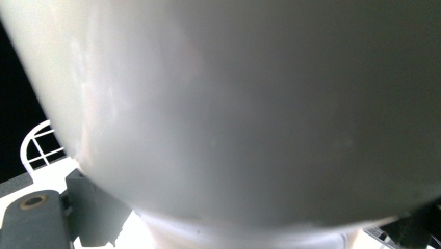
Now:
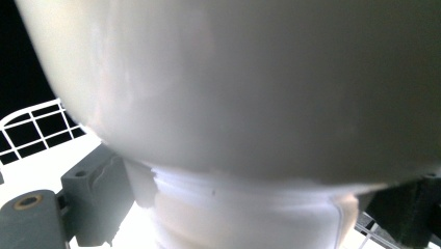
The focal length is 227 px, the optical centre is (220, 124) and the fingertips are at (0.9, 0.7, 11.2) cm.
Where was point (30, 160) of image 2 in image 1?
[57, 166]
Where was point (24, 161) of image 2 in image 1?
[51, 167]
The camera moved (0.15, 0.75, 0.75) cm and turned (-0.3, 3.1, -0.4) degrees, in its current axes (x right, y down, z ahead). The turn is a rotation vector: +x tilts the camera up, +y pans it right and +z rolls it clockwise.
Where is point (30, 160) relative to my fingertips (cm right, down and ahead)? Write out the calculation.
In image 1: (57, 166)
Lens distortion: small
Corrected for the turn = (57, 166) rotated by (0.3, -3.1, 0.4) degrees = (37, 165)
Disparity in x = 37 − 30 = 7 px, too small to triangulate
Estimated depth ≈ 22.9 cm
Right of the camera = (x − centre x) × depth / focal length = (30 − 220) × 22.9 / 227 = -19.2 cm
Down from the camera = (y − centre y) × depth / focal length = (160 − 124) × 22.9 / 227 = 3.6 cm
Offset = (right, down, depth) − fingertips = (-19.2, 3.6, 22.9) − (0.9, 0.7, 11.2) = (-20.1, 2.9, 11.7) cm
If I closed now, would that point be between the fingertips? no
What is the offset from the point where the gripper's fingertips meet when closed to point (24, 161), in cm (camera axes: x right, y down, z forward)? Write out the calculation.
In image 1: (51, 167)
Lens distortion: small
Corrected for the turn = (51, 167) rotated by (0.3, -3.1, 0.4) degrees = (31, 166)
Disparity in x = 31 − 24 = 7 px, too small to triangulate
Estimated depth ≈ 22.8 cm
Right of the camera ≈ -19.9 cm
Down from the camera ≈ 3.8 cm
Offset = (right, down, depth) − fingertips = (-19.9, 3.8, 22.8) − (0.9, 0.7, 11.2) = (-20.8, 3.1, 11.6) cm
If I closed now, would that point be between the fingertips? no
